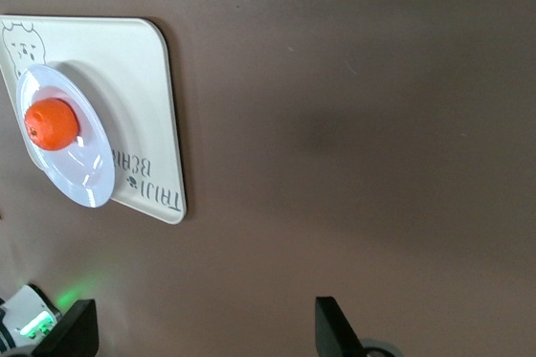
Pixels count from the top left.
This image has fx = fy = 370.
How wide must the gripper open to fit around the orange near (x=52, y=125)? Tell me briefly.
My estimate is 7.1 centimetres.
Out of the plate near (x=79, y=168) and the cream bear tray, which one is the farther away? Tell me briefly.
The plate is the farther one.
